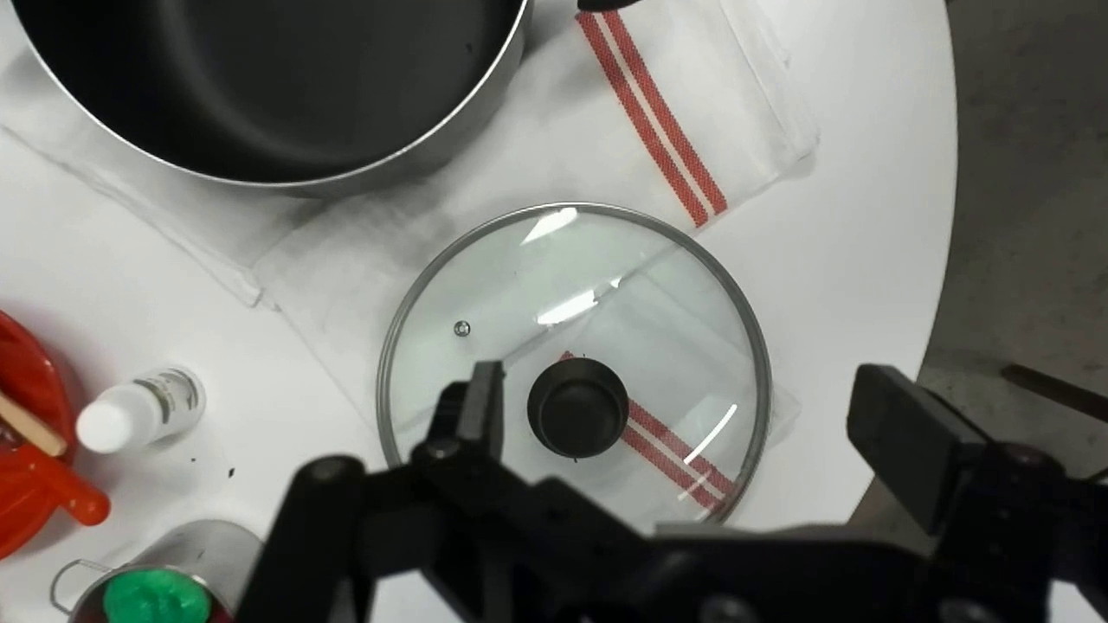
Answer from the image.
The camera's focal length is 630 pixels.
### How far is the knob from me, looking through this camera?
367 mm

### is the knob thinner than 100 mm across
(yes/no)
yes

